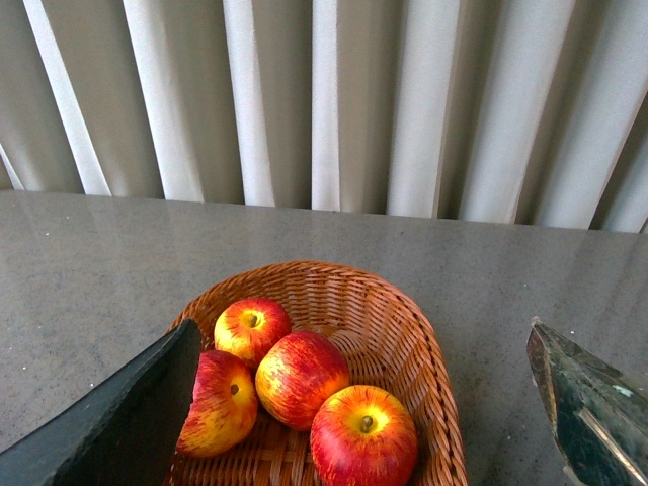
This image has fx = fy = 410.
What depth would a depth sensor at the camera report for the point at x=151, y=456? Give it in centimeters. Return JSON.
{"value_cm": 7.8}
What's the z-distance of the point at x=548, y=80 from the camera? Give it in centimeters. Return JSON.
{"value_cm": 54.1}
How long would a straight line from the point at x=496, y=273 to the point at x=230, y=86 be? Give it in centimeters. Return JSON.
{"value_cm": 49.6}
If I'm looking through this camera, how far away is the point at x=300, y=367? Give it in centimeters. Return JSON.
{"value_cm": 29.7}
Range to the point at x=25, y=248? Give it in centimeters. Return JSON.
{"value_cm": 60.3}
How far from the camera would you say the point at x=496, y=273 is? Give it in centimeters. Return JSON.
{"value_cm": 55.4}
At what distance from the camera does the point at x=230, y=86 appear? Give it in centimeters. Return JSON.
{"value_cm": 64.7}
